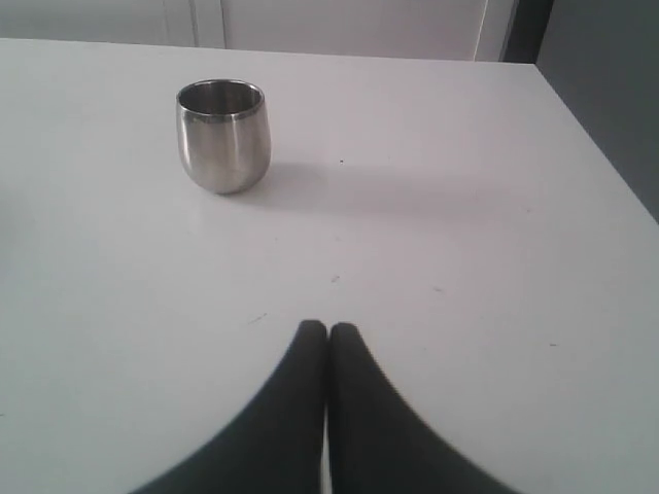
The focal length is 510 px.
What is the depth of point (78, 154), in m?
0.475
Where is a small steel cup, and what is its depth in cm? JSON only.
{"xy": [222, 128], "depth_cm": 38.4}
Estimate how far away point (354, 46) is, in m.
1.097
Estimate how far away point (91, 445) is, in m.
0.259
